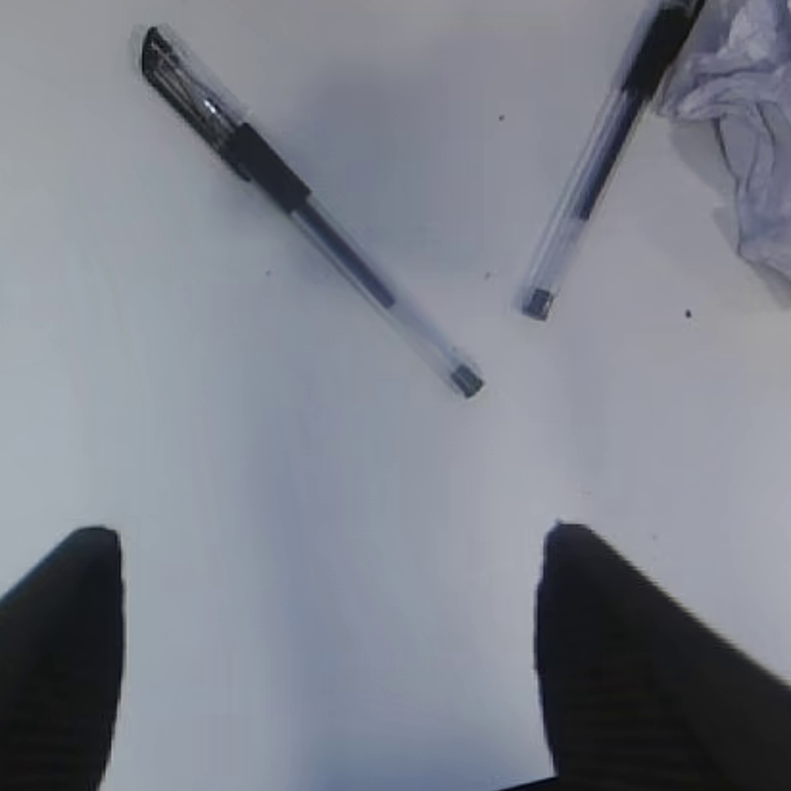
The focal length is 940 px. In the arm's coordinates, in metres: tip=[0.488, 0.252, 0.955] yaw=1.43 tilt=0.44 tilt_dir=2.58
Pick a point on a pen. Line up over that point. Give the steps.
Pen: at (171, 68)
Spot straight below the gripper: (216, 462)
Error right in the image ≈ -0.016 m
Error up in the image ≈ 0.122 m
Image right, in the arm's axes = (cos(yaw), sin(yaw)) = (cos(1.43), sin(1.43)) = (0.140, 0.990)
Image up, in the arm's axes = (-sin(yaw), cos(yaw)) = (-0.990, 0.140)
Move = error right × image right + error up × image up = -0.016 × (0.140, 0.990) + 0.122 × (-0.990, 0.140) = (-0.123, 0.001) m
New position = tip + move = (0.488, 0.252) + (-0.123, 0.001) = (0.365, 0.253) m
Distance to move = √((-0.123)² + 0.001²) = 0.123 m
Lined up already (within 0.02 m)? 0.123 ≥ 0.02, so no
